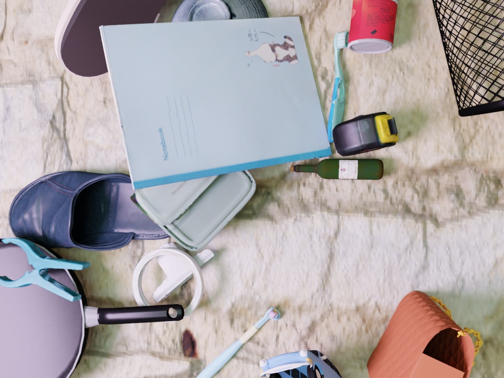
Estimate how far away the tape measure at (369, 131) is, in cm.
54.9
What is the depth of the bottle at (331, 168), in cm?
57.8
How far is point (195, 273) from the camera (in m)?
0.605
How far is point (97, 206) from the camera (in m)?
0.595
